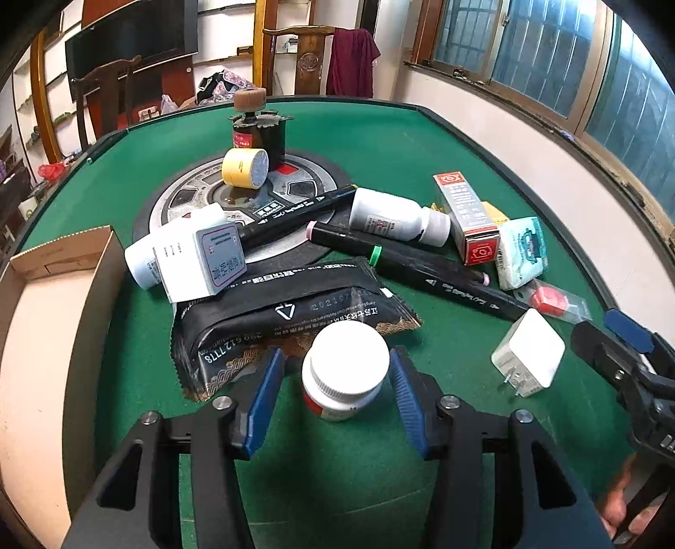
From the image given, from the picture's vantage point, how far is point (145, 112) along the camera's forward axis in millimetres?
1337

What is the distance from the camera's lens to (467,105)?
108.0 cm

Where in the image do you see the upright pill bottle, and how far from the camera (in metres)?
(344, 372), 0.087 metres

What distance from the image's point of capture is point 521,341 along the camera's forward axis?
0.136 meters

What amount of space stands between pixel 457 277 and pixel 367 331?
10.8 centimetres

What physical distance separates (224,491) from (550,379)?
18.4 centimetres

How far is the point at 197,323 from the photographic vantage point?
11.2 centimetres

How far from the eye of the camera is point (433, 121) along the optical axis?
490 millimetres

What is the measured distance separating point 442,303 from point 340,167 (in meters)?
0.195

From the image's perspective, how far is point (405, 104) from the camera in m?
0.556

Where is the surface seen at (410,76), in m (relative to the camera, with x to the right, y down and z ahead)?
(0.562, -1.576, 1.440)

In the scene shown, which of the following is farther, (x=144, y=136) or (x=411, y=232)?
(x=144, y=136)

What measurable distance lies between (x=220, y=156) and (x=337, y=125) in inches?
8.33

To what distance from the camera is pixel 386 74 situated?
1.417 m

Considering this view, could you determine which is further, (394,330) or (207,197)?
(207,197)

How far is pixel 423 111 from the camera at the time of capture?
0.523 m

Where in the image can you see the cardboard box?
[51, 338]

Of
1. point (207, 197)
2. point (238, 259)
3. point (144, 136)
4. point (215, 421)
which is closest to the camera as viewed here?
point (215, 421)

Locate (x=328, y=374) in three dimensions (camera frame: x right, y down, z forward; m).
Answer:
(-0.003, 0.031, 0.086)
